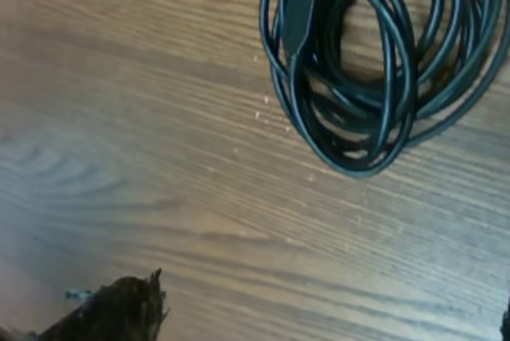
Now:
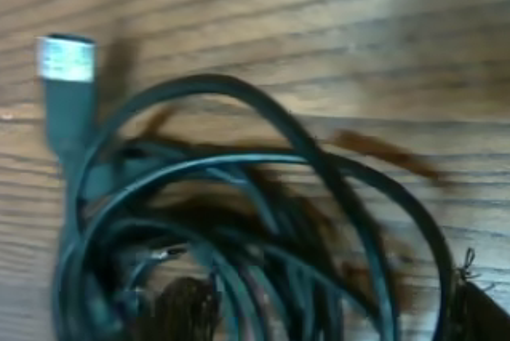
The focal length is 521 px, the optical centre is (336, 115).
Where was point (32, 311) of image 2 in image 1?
[207, 82]
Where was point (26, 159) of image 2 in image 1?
out of view
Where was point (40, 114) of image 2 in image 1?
out of view
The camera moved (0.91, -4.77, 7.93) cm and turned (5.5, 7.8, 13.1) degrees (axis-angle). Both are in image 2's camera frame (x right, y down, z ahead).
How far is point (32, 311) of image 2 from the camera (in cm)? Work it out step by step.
Match in image 1: (207, 82)
Lens distortion: small
With the camera's turn undone = (207, 82) rotated by (-5.5, -7.8, -13.1) degrees = (130, 171)
Shift in y = 171 - 311 = -140 px
Pixels from centre = 171 - 115 = 56 px
Depth = (focal length * move down - pixels from centre * move ahead) / shift = (521 * (-4.77) - 56 * 7.93) / (-140) = (-2485.17 - 444.08) / (-140) = -2929.25 / (-140) = 20.9 cm
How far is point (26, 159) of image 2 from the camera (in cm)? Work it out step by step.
Match in image 1: out of view, so can't triangulate
Estimated depth ~ 19.2 cm
